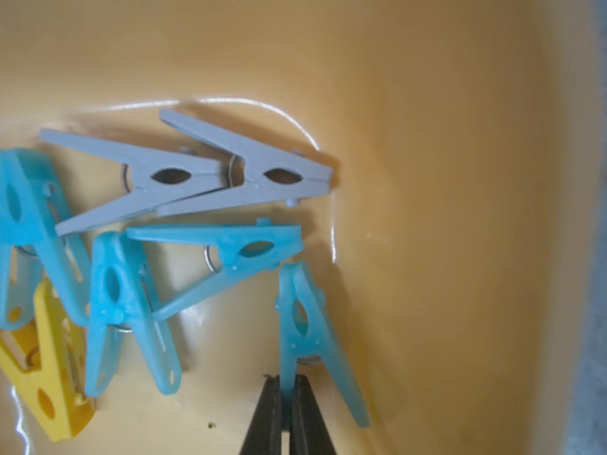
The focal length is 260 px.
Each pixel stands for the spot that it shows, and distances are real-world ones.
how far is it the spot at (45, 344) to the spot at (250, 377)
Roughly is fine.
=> ~3 inches
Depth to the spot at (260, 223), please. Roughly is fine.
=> ~3 inches
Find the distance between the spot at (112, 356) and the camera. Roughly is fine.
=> ~3 inches
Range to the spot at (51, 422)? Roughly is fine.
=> ~3 inches
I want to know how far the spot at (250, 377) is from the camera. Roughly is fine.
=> ~4 inches
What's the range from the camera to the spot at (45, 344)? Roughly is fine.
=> ~3 inches
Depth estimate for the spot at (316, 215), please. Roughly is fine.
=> ~4 inches
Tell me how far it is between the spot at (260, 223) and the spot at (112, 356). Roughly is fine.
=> ~3 inches
